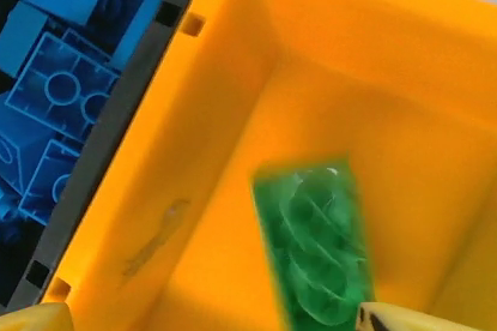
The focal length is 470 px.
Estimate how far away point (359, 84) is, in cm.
19.5
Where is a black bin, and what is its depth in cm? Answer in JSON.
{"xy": [129, 113], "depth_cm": 14.2}
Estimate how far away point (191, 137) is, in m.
0.159
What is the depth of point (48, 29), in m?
0.210
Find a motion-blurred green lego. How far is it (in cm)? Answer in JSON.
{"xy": [316, 250], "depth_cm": 15.8}
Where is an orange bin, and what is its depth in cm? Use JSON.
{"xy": [177, 222], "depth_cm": 18.4}
